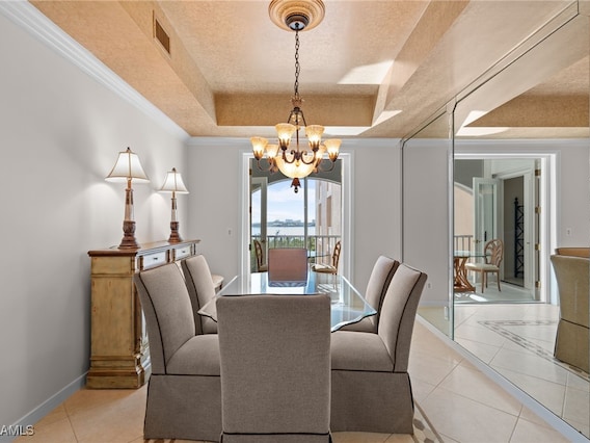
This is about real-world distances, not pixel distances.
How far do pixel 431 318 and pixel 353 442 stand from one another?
2.55 meters

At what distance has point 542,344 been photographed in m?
2.25

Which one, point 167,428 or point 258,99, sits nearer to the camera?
point 167,428

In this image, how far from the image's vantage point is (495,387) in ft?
8.66

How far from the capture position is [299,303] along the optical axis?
138cm

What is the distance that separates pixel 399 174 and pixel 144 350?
4102 millimetres

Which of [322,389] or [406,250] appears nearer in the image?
[322,389]

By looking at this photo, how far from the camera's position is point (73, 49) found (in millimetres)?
2371

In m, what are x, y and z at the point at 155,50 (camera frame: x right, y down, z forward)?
(-1.01, -1.23, 2.41)

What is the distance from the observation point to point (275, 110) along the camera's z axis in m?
4.31

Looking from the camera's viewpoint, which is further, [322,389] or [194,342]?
[194,342]

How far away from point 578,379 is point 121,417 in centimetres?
283

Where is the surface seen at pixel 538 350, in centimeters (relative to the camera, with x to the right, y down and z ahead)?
(167, 89, 229)

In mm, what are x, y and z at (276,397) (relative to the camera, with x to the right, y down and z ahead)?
(-80, 770, 1461)

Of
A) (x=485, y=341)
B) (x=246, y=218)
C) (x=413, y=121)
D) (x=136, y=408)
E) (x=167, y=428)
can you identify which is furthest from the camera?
(x=246, y=218)

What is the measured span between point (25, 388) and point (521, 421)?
315 cm

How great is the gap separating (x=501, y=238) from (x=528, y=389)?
116cm

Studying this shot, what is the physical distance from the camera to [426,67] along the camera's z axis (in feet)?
8.72

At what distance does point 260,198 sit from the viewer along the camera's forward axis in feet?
18.7

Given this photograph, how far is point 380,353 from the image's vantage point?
80.9 inches

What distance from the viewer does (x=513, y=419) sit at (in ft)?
7.21

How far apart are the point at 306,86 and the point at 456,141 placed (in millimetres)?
1790

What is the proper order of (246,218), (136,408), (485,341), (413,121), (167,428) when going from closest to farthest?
(167,428) → (136,408) → (485,341) → (413,121) → (246,218)
